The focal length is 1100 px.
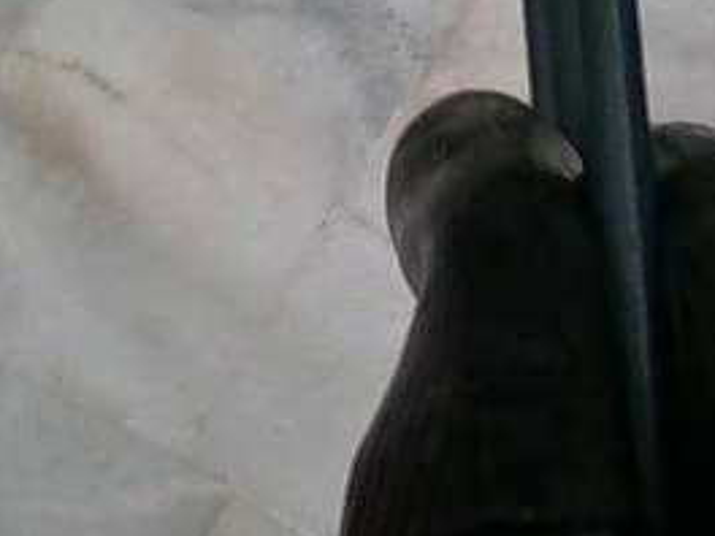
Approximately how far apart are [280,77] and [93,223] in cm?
16.5

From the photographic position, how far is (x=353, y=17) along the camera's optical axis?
2.570ft

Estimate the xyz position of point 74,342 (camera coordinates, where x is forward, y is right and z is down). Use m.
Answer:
(0.735, -0.185, 0.048)

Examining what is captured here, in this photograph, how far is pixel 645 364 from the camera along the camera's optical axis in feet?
0.219

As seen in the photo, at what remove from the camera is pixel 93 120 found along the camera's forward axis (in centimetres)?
78.2

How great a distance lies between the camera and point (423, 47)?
0.770 m

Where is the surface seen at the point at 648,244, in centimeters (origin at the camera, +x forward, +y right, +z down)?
(7.2, 1.9, -0.2)

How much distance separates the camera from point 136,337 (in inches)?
28.79

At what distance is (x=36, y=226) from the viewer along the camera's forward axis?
763 mm

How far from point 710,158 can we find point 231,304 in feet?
2.169

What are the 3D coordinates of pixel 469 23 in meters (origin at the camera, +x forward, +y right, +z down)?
(0.772, 0.081, -0.177)

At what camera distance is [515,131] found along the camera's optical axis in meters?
0.083

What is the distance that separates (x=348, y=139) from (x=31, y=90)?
23.6cm

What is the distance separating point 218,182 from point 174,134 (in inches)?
1.99

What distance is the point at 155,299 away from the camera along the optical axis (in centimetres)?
73.7

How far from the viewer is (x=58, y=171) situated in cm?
77.4
